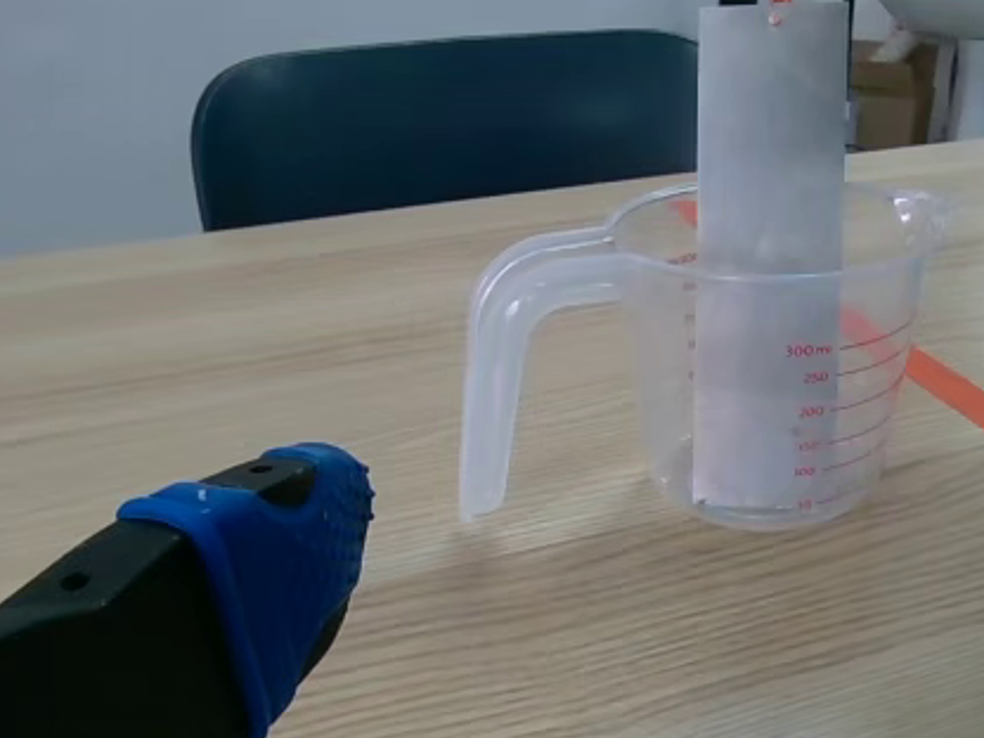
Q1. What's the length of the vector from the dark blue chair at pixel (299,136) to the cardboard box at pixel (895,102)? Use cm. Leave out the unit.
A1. 210.2

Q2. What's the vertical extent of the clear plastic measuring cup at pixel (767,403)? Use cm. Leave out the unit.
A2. 8.7

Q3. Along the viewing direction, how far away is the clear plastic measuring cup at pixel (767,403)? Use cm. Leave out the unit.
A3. 25.1

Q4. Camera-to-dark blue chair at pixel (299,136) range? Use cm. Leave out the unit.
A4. 69.9

